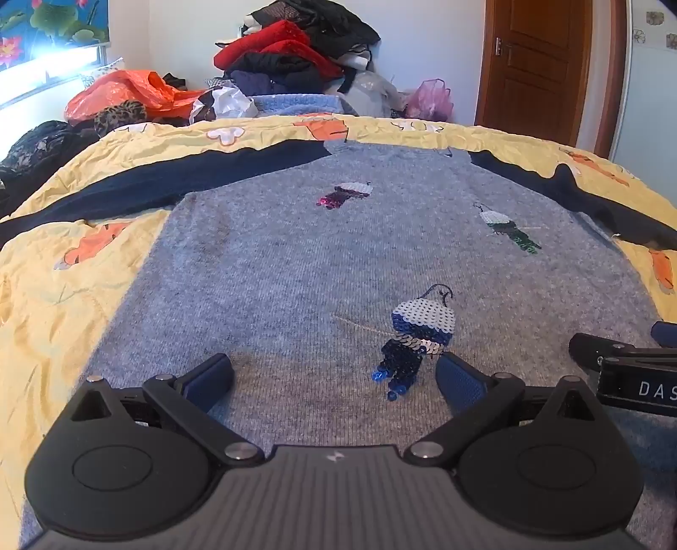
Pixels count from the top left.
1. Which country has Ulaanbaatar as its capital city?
Mongolia
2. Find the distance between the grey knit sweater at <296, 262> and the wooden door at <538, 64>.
approx. 2.53 m
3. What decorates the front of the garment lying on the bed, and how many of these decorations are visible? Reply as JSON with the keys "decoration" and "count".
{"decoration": "sequined shapes", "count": 3}
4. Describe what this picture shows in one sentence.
A grey sweater with dark sleeves is spread out on a bed with a yellow cover, with a black gripper in the foreground and piles of clothes and bags behind.
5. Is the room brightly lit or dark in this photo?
Brightly lit
